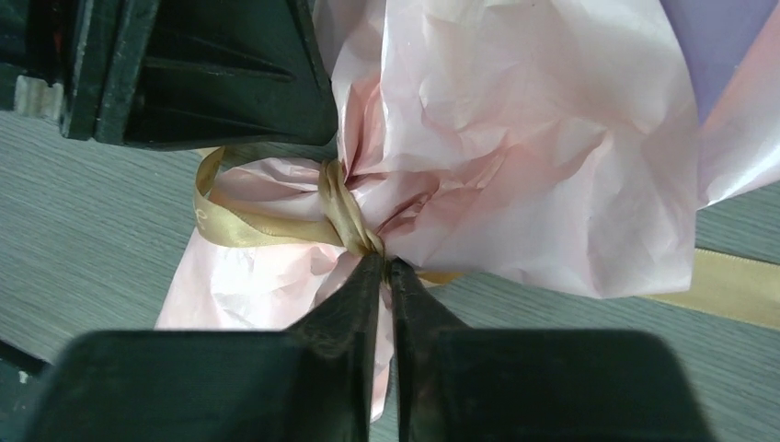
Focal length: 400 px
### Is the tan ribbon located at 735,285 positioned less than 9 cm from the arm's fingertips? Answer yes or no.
no

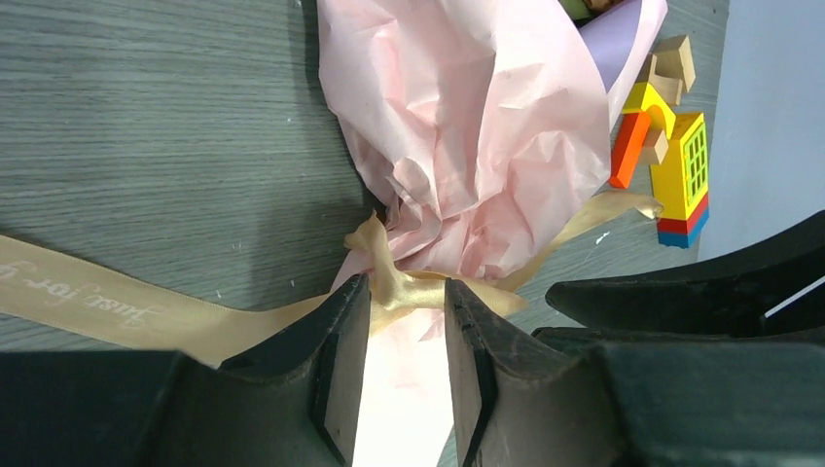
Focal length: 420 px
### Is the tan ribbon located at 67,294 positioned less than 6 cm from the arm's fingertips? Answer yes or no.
no

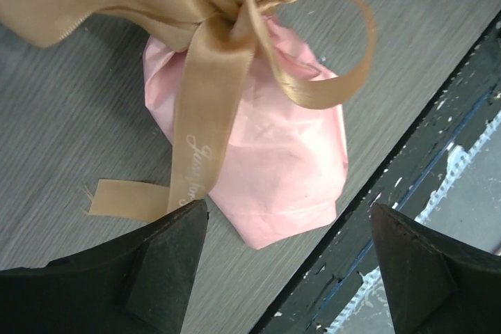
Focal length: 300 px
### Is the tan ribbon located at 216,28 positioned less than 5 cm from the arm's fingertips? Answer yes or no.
no

